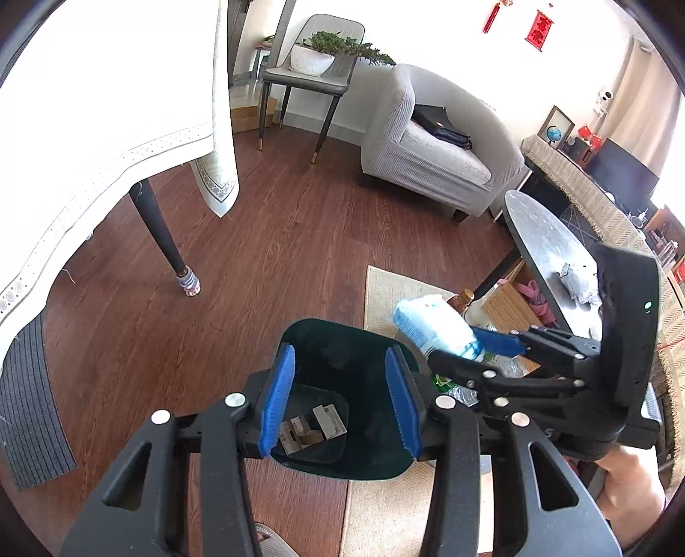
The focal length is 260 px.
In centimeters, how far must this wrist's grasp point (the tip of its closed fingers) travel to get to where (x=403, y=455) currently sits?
29.9

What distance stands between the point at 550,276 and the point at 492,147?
117.6cm

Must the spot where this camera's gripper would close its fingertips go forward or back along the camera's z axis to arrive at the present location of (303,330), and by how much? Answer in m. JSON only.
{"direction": "forward", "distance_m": 0.267}

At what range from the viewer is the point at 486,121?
105.6 cm

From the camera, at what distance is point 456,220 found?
1.33 meters

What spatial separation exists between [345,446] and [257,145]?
4.614 feet

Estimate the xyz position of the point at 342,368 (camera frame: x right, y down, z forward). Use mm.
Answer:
(4, 171, 512)

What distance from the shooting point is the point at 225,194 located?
0.42m

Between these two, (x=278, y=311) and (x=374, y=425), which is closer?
(x=374, y=425)

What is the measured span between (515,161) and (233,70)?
2.57 meters

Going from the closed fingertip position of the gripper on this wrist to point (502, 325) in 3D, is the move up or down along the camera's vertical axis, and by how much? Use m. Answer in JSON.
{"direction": "down", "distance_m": 0.037}

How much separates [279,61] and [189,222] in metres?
1.22

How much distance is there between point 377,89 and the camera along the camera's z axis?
1252 millimetres

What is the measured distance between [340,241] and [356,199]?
31.6 cm

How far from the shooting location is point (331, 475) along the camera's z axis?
10.44 inches

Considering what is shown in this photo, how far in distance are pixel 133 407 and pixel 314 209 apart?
0.91m

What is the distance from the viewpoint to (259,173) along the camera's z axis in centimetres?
107.0

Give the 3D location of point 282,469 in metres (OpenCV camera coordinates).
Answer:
(-0.125, 0.402, 0.459)

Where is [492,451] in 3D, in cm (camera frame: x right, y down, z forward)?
(4.8, 5.3, 6.1)

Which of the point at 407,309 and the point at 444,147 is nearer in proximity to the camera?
the point at 407,309

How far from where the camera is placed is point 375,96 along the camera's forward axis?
1.29 m

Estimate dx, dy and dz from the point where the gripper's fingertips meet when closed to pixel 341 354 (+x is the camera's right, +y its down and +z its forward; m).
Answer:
(0.002, 0.092, 0.335)

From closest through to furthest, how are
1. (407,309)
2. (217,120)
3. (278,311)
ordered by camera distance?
(407,309) → (217,120) → (278,311)

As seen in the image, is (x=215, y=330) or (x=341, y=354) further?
(x=215, y=330)

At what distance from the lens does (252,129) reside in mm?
1342

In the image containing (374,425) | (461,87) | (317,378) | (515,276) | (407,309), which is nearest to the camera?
(407,309)

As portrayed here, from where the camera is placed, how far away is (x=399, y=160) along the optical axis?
40.56 inches
